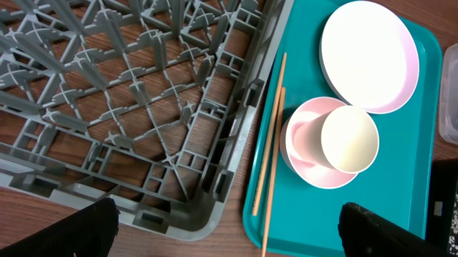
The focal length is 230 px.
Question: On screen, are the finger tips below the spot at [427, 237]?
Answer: No

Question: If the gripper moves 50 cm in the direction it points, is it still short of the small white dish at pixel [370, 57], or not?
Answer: No

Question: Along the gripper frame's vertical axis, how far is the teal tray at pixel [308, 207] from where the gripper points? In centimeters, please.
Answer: down by 17.7

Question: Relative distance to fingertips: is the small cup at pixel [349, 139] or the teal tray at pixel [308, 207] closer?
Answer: small cup

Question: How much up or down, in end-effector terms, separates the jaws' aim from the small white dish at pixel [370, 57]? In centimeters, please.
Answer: up by 1.1

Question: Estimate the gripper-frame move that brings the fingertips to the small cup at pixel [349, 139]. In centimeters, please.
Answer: right by 13.8 / down by 5.6 / forward by 16.4

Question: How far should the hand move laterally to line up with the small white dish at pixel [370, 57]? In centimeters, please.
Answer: right by 23.4

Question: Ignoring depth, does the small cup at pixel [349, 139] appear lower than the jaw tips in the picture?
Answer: No

